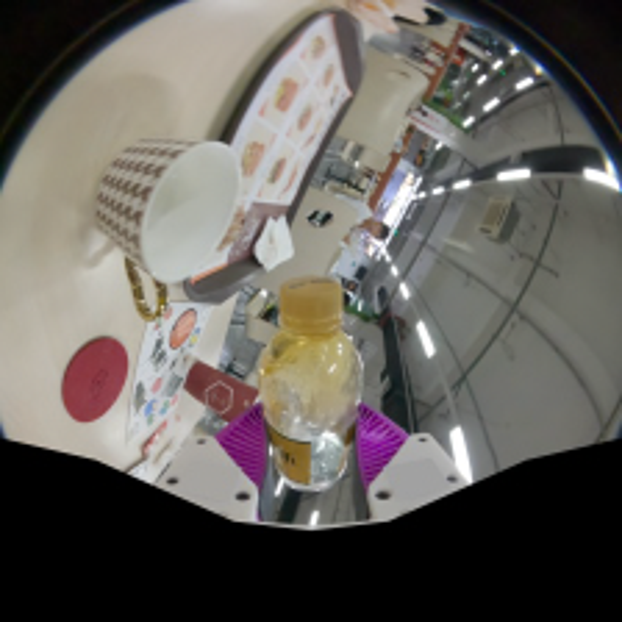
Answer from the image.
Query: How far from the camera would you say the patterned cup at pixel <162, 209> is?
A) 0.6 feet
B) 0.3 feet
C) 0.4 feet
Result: B)
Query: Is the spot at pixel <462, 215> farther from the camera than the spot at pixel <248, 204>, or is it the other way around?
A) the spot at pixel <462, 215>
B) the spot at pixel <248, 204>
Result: A)
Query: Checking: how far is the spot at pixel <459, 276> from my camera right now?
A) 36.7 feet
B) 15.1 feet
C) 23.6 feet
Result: B)
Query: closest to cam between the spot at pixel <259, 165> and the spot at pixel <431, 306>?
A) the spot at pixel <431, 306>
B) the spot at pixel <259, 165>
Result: B)
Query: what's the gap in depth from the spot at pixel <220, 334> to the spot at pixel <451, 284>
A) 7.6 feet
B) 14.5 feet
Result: B)
